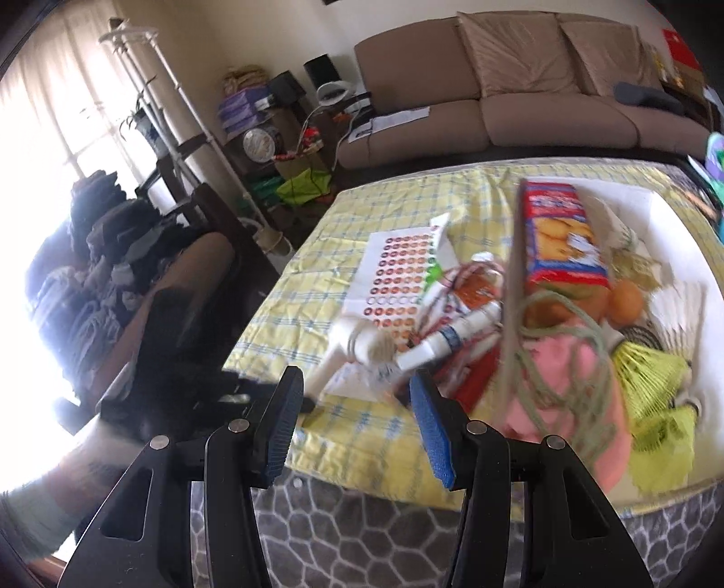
What's the depth to the spot at pixel <132, 244>?
A) 68.1cm
B) 35.5cm
Answer: A) 68.1cm
How much depth separates the spot at pixel <416, 244> from the spot at pixel <334, 68>?
A) 160.7cm
B) 87.4cm
Answer: B) 87.4cm
The spot at pixel <329, 175> — depth?
A) 88.1cm
B) 124.6cm
Answer: B) 124.6cm
i need the depth for the spot at pixel <173, 254>
A) 78.1cm
B) 49.1cm
Answer: A) 78.1cm
how far is the spot at pixel <416, 244> from the spot at pixel <132, 244> in real life
A) 183.6cm
B) 127.0cm
C) 87.8cm
Answer: C) 87.8cm
Could you check if the spot at pixel <490, 329> is closer to the camera than 10cm?
A) Yes
B) No
Answer: B) No
The spot at pixel <321, 386> is how far from the camera?
A) 3.0cm
B) 23.6cm
C) 5.9cm
D) 11.9cm
Answer: B) 23.6cm
